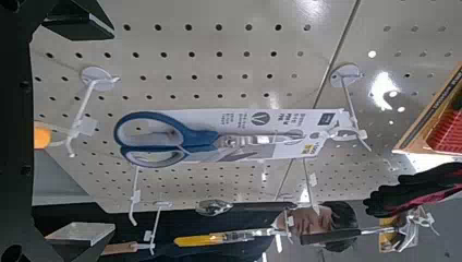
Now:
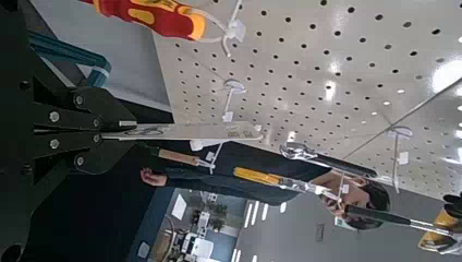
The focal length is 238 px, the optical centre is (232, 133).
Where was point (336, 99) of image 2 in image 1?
hidden
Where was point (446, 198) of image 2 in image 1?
[364, 202]
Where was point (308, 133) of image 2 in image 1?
[233, 181]
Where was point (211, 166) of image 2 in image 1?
[151, 246]
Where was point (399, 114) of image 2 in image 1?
hidden
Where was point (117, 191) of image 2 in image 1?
out of view
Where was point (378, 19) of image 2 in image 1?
[220, 78]
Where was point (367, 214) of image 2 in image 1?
[321, 238]
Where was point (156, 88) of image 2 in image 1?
[74, 183]
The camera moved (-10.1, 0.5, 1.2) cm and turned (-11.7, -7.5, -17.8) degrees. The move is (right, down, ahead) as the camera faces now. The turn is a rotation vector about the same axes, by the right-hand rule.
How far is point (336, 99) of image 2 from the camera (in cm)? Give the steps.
Same point in image 1: hidden, so can't triangulate
Depth by eye ≈ 36.2 cm
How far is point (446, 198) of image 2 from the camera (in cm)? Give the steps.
Same point in image 1: (364, 202)
Lens distortion: small
Corrected for the turn = (364, 202) rotated by (11.7, 7.5, 17.8) degrees = (377, 198)
Disparity in x = 377 − 446 = -69 px
Pixels from centre = 377 − 232 = 145 px
Depth = (focal length × move right − pixels from centre × move ahead) / disparity = (238 × (-10.1) − 145 × 1.2) / (-69) = (-2403.8 − 174) / (-69) = -2577.8 / (-69) = 37.4 cm
